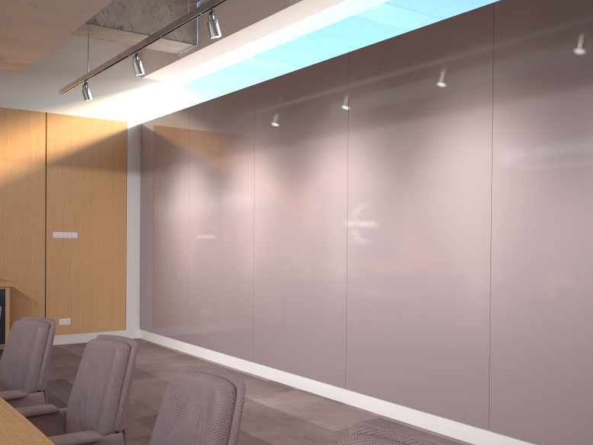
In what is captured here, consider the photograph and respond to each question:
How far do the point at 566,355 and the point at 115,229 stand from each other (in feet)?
22.5

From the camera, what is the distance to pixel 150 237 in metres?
9.33

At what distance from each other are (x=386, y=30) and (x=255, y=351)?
345 cm

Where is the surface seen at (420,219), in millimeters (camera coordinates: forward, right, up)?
(5093, 945, 23)

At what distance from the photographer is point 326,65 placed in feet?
20.1

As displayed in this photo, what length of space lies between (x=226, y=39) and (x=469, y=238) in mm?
4262

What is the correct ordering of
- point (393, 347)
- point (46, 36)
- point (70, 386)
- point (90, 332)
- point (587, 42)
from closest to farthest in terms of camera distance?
1. point (587, 42)
2. point (393, 347)
3. point (46, 36)
4. point (70, 386)
5. point (90, 332)

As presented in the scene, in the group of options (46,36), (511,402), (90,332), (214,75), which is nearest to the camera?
(511,402)

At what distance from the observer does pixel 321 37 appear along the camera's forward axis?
22.1 feet

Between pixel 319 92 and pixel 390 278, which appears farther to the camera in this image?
pixel 319 92

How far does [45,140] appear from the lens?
352 inches

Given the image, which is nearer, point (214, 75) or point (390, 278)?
point (390, 278)

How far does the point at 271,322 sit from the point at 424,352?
2.13 meters

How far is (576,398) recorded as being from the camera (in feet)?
13.0

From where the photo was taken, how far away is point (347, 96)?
5.86 m

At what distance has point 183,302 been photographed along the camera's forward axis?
845cm

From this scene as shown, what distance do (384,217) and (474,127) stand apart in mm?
1103

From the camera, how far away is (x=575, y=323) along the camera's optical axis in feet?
13.1

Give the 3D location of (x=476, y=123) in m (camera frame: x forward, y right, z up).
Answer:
(4.67, 1.25, 0.69)

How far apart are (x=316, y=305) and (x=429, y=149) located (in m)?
1.91

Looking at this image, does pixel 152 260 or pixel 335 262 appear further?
pixel 152 260

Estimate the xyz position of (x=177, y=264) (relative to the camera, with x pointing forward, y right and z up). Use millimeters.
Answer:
(8619, -1509, -533)

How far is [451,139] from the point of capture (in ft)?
15.9
